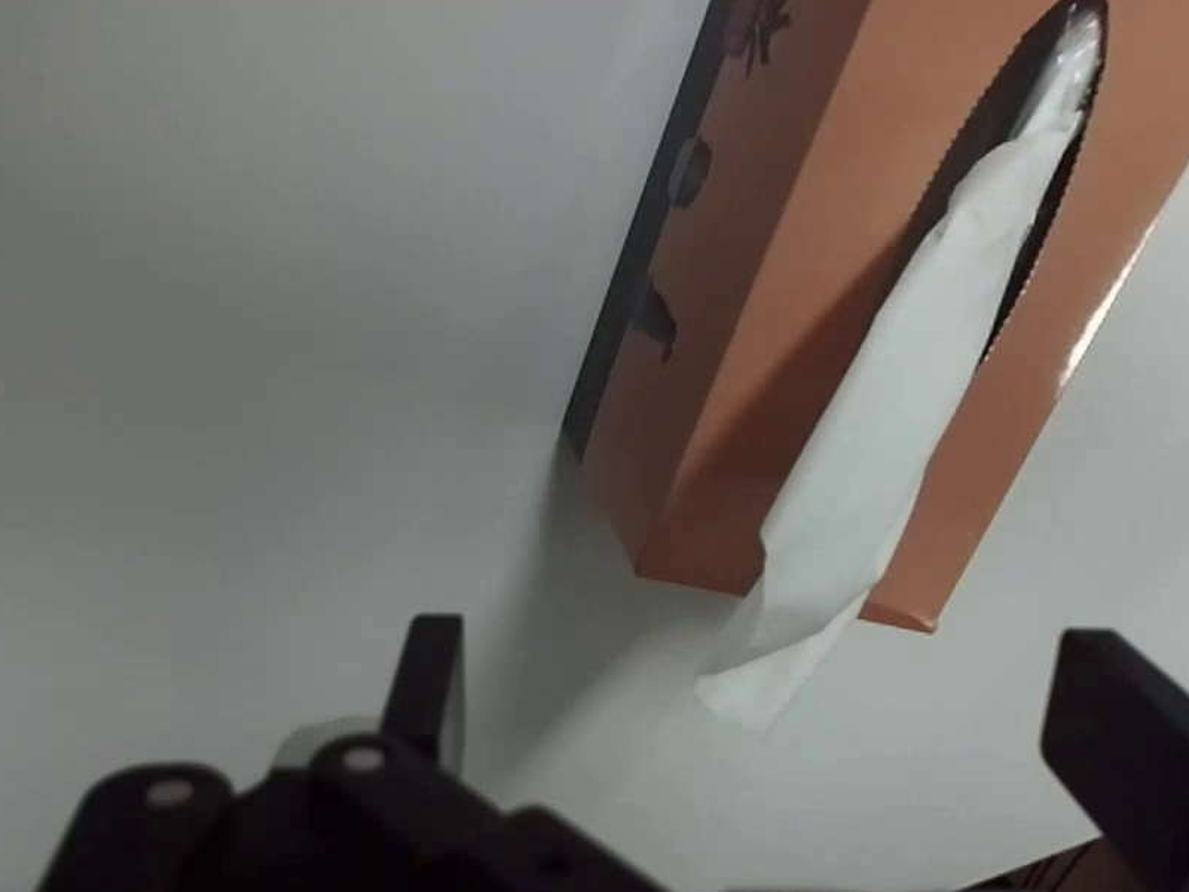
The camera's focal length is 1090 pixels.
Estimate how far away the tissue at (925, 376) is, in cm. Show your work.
True size ≈ 2.9 cm
Edges: (863, 342), (963, 397)
Apparent size = √((963 − 863)² + (397 − 342)²) = 114 px
Distance from the camera = focal length × true size / apparent size = 1090 × 2.9 / 114 = 27.7 cm
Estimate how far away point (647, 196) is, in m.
0.404
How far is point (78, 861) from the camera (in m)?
0.097
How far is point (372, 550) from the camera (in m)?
0.460
